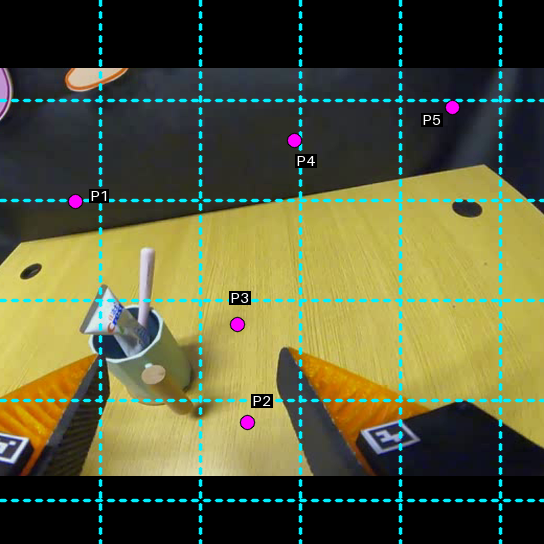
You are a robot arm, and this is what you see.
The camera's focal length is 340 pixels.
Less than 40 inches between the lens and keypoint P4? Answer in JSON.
{"estimate": true}
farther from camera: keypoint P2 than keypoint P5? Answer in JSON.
{"estimate": false}
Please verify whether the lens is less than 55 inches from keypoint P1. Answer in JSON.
{"estimate": true}
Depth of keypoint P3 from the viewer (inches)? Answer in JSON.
{"estimate_in": 18.5}
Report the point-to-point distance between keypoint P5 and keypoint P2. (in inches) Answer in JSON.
{"estimate_in": 30.7}
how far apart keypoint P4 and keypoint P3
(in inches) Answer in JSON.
{"estimate_in": 16.7}
